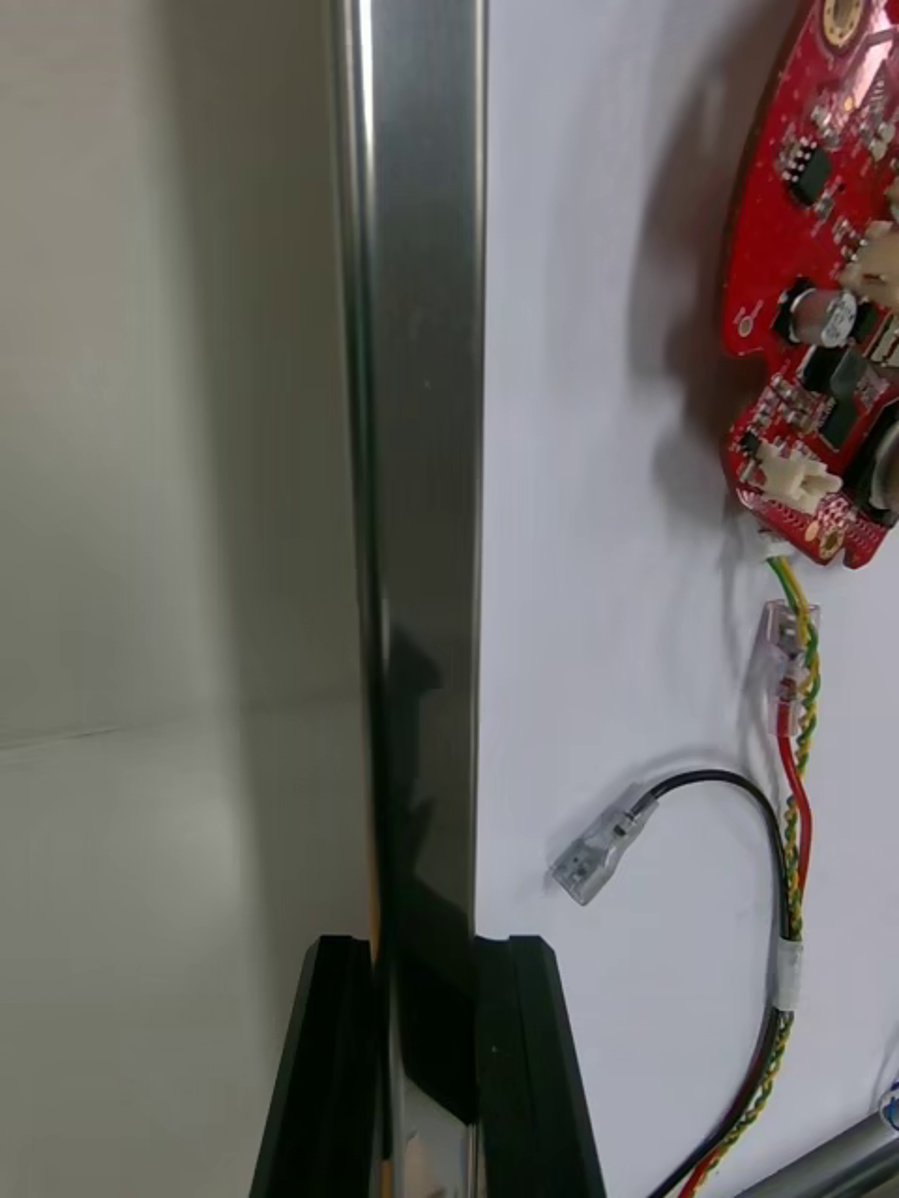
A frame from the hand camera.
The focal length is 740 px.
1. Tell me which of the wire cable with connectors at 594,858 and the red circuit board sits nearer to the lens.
The red circuit board sits closer.
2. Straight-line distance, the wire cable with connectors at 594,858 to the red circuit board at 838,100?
About 0.133 m, straight-line.
